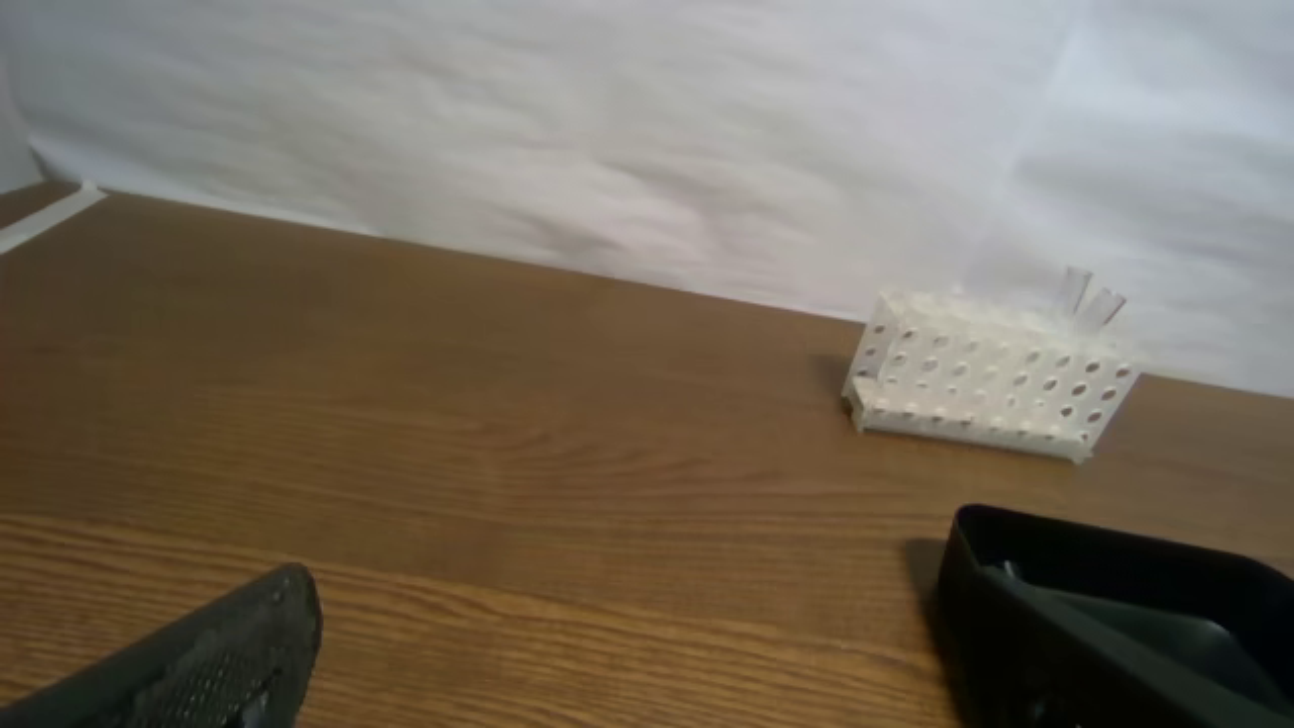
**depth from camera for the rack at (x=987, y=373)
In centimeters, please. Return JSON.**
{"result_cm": 45.9}

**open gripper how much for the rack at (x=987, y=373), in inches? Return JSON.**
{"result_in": 4.0}

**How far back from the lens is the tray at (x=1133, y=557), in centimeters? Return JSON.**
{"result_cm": 34.8}

